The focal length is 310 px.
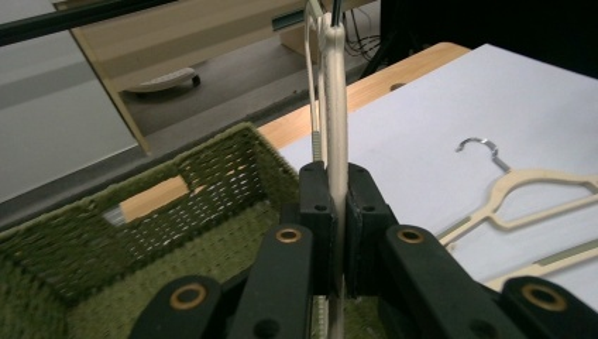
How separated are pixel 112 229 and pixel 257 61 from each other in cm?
187.8

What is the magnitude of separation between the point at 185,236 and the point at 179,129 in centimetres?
131.1

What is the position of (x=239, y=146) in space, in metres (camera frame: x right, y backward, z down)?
(-0.069, -0.351, -0.027)

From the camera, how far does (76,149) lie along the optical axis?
125.0 centimetres

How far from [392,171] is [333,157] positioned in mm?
368

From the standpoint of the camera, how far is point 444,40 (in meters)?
1.395

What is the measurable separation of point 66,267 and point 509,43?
55.50 inches

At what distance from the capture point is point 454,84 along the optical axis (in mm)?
581

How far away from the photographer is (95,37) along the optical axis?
1121 mm

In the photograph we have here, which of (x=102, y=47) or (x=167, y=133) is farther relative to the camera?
(x=167, y=133)

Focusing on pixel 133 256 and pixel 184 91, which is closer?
pixel 133 256

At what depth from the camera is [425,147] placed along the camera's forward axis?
1.528 ft

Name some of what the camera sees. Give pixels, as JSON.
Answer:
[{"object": "held hanger", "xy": [336, 106]}]

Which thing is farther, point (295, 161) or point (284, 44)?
point (284, 44)

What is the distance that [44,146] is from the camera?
3.855 ft

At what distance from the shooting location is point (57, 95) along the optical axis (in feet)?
3.645

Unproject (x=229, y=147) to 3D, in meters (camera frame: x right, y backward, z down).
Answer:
(-0.079, -0.345, -0.025)

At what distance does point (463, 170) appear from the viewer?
428 millimetres
